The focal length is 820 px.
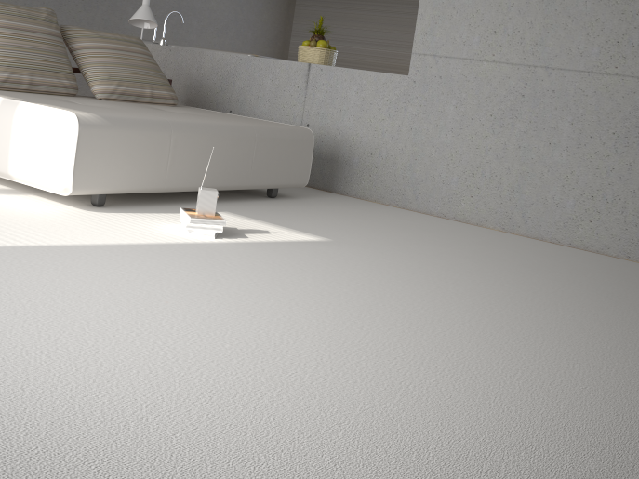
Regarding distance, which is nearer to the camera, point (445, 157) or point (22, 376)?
point (22, 376)

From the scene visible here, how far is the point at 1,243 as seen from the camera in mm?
3479

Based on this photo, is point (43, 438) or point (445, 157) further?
point (445, 157)

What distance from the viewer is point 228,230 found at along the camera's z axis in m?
4.46

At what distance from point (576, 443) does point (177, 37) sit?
28.5 feet

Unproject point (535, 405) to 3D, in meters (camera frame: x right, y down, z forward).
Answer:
(0.63, 0.48, 2.46)

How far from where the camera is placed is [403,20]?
10.7 m

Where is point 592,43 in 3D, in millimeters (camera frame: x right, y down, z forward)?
(1829, -1310, 5372)

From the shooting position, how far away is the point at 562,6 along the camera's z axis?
17.9 ft

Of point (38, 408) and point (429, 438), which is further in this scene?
point (429, 438)

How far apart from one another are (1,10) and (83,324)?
3.54 meters

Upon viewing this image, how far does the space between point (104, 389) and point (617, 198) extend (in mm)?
4134

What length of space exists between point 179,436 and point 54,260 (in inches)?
63.0

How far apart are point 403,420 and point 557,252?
3346 mm

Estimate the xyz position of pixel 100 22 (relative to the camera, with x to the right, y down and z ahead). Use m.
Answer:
(-2.45, -2.42, 9.03)

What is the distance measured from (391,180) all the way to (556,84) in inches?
58.1

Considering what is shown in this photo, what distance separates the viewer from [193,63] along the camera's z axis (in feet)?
24.4

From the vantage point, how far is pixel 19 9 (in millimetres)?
5480

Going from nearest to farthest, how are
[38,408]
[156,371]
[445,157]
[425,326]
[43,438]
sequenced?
[43,438] → [38,408] → [156,371] → [425,326] → [445,157]

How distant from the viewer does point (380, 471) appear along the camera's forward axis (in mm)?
1913

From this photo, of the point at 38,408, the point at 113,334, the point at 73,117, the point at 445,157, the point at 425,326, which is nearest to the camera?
the point at 38,408

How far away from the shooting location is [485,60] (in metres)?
5.82

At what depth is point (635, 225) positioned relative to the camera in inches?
210
